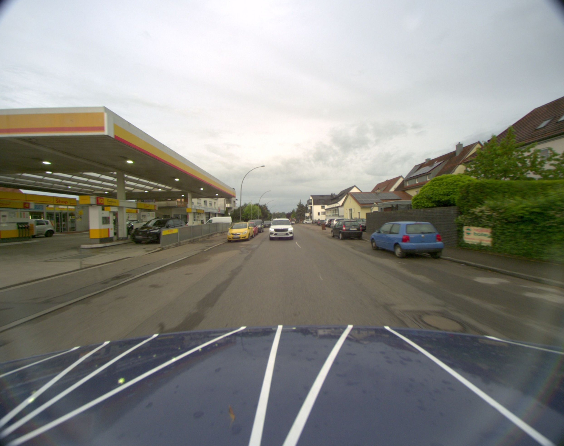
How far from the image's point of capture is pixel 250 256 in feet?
32.3

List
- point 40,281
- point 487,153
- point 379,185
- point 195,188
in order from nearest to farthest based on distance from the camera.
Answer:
point 40,281, point 487,153, point 195,188, point 379,185

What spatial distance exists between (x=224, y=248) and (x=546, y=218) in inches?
534

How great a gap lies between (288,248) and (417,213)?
7.86m

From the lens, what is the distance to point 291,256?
31.1 ft

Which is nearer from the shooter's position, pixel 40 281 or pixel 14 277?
pixel 40 281

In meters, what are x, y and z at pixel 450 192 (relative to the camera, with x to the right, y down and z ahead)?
(9.58, -1.73, 11.86)

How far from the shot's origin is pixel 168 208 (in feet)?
105

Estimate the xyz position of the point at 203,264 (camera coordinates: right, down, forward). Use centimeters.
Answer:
(-320, 170, 838)

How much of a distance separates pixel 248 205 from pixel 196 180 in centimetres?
4742

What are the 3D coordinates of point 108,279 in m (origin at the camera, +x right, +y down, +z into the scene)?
(-5.41, 1.75, 6.43)

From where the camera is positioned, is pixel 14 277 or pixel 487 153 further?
pixel 487 153

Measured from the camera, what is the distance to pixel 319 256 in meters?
9.53

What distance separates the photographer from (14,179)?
15.6m

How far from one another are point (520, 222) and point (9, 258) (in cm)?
2062

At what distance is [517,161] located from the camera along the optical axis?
49.5 ft

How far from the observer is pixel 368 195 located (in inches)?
1522

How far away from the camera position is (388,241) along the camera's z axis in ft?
29.3

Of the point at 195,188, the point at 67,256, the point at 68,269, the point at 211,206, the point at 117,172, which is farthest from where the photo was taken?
the point at 211,206

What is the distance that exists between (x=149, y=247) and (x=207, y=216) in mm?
34479

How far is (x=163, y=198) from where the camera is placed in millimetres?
31800

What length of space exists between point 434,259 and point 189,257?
10717 millimetres

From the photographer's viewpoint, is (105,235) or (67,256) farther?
(105,235)
